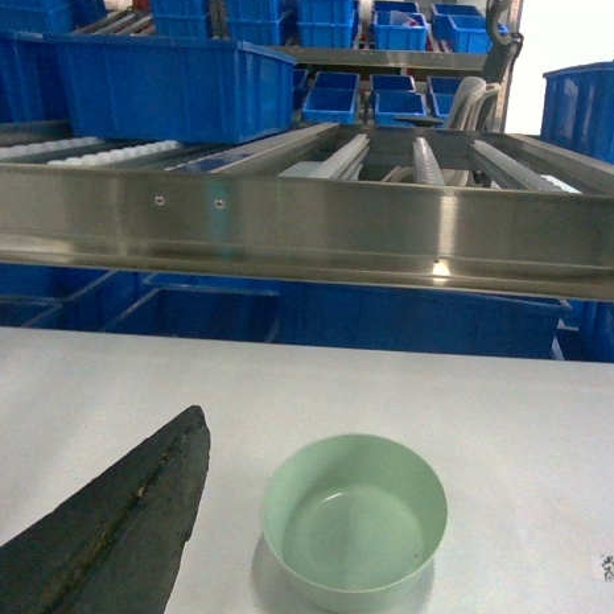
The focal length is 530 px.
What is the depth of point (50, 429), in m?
0.45
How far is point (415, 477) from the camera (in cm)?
39.2
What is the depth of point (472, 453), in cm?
44.5
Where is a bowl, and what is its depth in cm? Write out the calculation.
Pixel: (357, 519)
Edges: (290, 573), (421, 458)
Apparent size = sqrt((421 - 290)^2 + (573 - 458)^2) = 174 px
Real size ≈ 11.8 cm
Depth = focal length * real size / apparent size = 530 * 11.8 / 174 = 35.9 cm
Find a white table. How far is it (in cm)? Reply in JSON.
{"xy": [542, 416], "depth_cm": 49.6}
